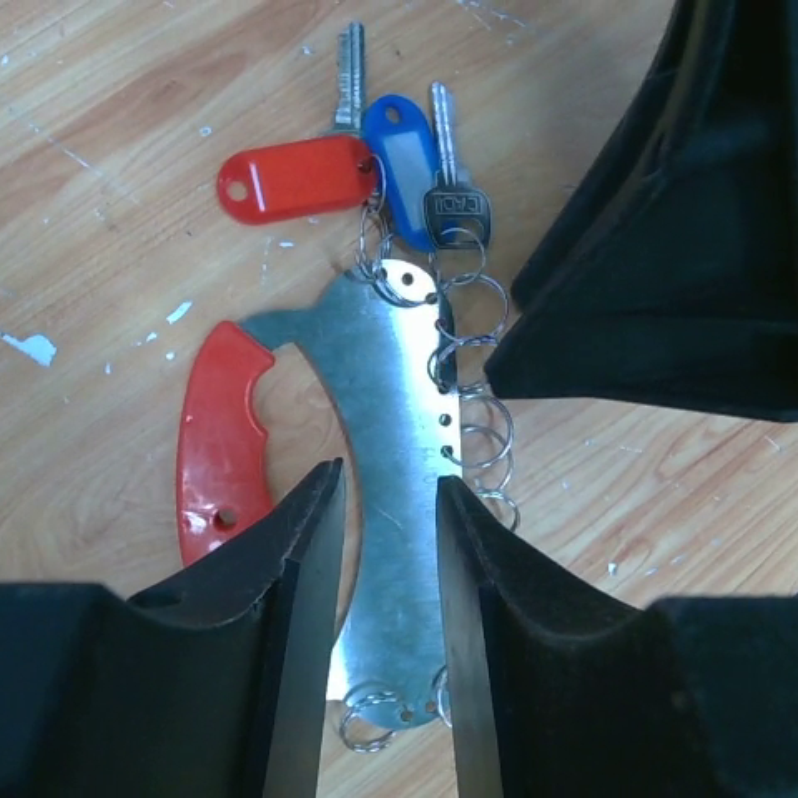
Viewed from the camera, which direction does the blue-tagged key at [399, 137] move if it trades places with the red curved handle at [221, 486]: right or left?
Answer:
left
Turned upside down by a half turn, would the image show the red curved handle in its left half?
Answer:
no
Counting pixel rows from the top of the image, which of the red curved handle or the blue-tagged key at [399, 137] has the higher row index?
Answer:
the red curved handle
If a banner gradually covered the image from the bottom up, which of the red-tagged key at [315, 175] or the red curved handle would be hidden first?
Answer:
the red curved handle
